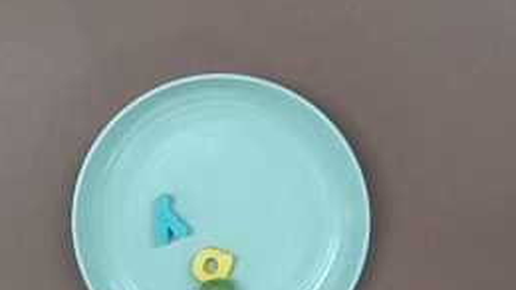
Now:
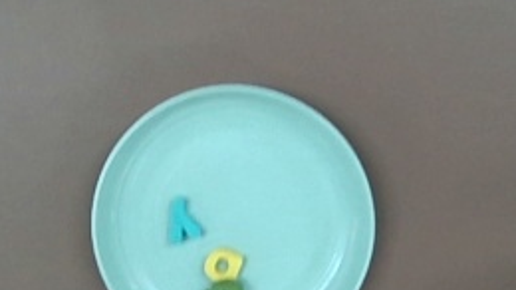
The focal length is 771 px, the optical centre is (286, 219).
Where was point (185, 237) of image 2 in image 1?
[171, 237]
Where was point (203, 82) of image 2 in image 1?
[185, 73]
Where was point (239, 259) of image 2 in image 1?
[228, 258]
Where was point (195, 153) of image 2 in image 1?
[179, 148]
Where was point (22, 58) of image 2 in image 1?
out of view
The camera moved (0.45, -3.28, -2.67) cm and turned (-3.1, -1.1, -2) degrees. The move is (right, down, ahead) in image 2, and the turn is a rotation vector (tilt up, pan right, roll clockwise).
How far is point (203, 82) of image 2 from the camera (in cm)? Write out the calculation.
In image 1: (185, 73)
Lens distortion: small
Without the rotation = (185, 73) rotated by (3.1, 1.1, 2) degrees = (205, 26)
Disparity in y = 26 − 82 = -56 px
Pixels from centre = 26 − 219 = -193 px
Depth = (focal length × move down − pixels from centre × move ahead) ÷ disparity = (771 × (-3.28) − (-193) × (-2.67)) ÷ (-56) = (-2528.88 − 515.31) ÷ (-56) = -3044.19 ÷ (-56) = 54.4 cm
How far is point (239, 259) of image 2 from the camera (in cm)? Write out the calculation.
In image 1: (228, 258)
Lens distortion: small
Without the rotation = (228, 258) rotated by (3.1, 1.1, 2) degrees = (242, 214)
Disparity in y = 214 − 259 = -45 px
Pixels from centre = 214 − 219 = -5 px
Depth = (focal length × move down − pixels from centre × move ahead) ÷ disparity = (771 × (-3.28) − (-5) × (-2.67)) ÷ (-45) = (-2528.88 − 13.35) ÷ (-45) = -2542.23 ÷ (-45) = 56.5 cm
